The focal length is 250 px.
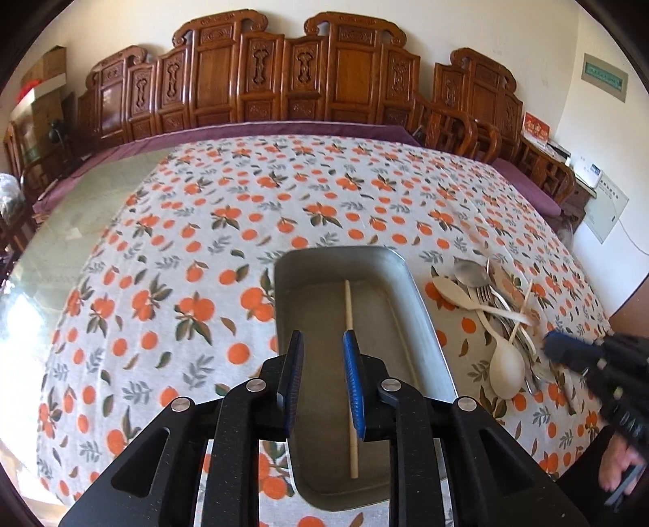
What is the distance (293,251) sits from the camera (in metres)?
0.22

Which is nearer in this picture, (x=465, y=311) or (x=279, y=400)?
(x=279, y=400)

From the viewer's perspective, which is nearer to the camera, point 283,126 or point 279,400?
point 279,400

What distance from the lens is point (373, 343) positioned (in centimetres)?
22.8

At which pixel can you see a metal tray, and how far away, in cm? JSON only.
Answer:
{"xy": [422, 324], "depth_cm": 19.8}

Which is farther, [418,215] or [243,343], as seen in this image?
[418,215]

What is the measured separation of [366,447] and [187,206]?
1.332 ft

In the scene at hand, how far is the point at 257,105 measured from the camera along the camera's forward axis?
3.297 ft

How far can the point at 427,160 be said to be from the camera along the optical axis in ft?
1.86

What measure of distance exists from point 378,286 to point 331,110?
1156mm

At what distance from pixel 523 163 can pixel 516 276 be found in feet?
4.73

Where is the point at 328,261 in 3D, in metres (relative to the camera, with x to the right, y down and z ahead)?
(0.004, -0.014, 0.242)

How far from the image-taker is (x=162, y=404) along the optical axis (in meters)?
0.17

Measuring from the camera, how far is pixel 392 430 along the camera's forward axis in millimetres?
65

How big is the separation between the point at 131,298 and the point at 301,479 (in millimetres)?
265

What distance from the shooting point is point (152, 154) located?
1.689 ft

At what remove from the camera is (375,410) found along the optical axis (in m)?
0.07

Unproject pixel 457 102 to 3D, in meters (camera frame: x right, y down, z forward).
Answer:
(0.759, -0.990, 1.018)
